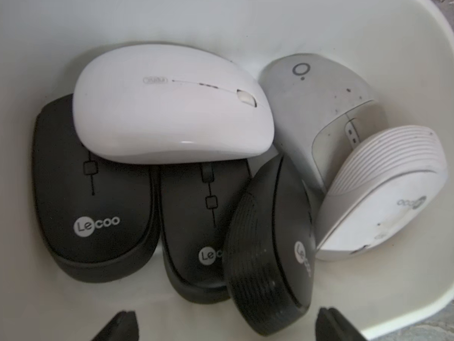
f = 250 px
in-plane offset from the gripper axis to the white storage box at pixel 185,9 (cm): left 1.9 / up 9.8
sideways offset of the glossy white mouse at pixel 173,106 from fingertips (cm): left 2.6
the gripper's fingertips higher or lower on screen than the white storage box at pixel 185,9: lower
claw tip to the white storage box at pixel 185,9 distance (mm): 124
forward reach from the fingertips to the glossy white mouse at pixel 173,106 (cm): 6.1
